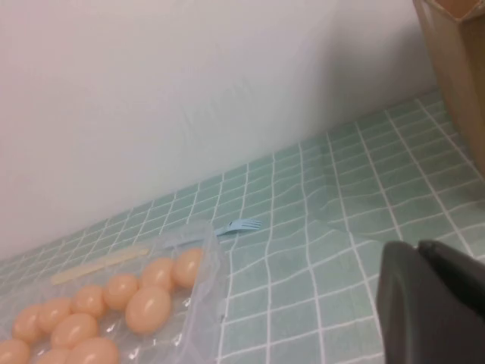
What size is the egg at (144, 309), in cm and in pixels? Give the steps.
Real span ≈ 4.3 cm
Edges: (126, 309), (170, 309)
Span in the image = 170 - 126 = 44 px
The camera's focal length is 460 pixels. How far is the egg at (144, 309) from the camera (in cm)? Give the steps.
Depth = focal length · real span / span in the image = 460 · 4.3 / 44 = 45.0 cm
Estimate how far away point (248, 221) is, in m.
0.56
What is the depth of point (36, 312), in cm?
52.1
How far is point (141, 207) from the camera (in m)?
0.78
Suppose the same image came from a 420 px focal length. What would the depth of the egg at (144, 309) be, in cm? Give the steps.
Depth = focal length · real span / span in the image = 420 · 4.3 / 44 = 41.0 cm
